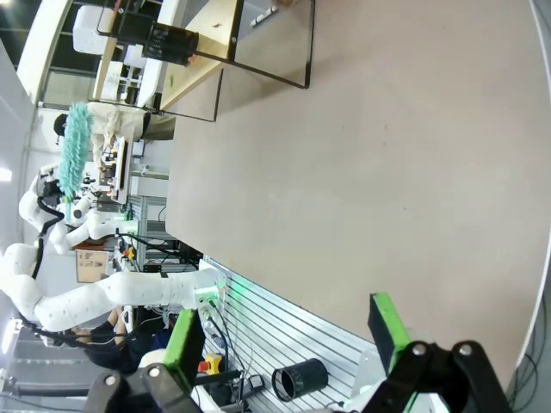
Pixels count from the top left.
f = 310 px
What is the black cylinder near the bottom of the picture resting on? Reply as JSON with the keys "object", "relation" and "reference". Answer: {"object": "black cylinder", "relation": "on", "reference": "grooved metal surface"}
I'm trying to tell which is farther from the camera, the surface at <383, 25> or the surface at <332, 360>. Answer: The surface at <332, 360>.
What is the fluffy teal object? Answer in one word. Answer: Duster
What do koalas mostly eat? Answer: Eucalyptus leaves
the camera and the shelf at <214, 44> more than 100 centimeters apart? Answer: No.
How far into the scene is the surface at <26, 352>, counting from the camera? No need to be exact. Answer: 306 centimeters.
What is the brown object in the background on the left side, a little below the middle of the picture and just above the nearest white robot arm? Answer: A cardboard box
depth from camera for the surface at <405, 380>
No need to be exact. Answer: 9 centimeters.
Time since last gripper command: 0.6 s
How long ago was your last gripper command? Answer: Your last gripper command was 0.6 s ago.
